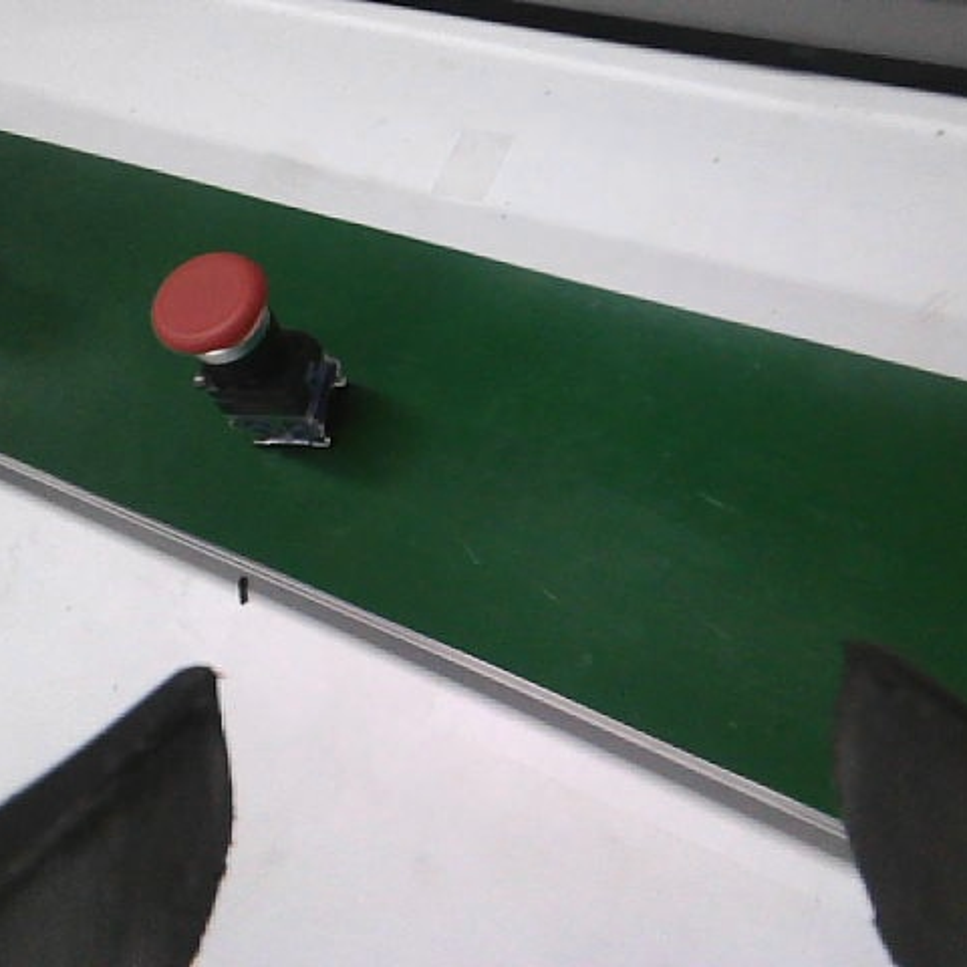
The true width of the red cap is 0.035 m.
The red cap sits 0.301 m from the camera.
